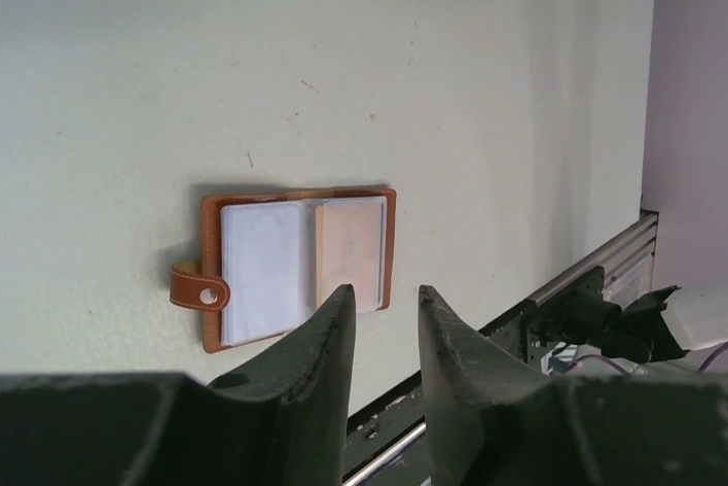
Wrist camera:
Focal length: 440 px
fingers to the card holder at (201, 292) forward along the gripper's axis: 6.0 centimeters.
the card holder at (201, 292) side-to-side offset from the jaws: Left 10.9 centimeters.
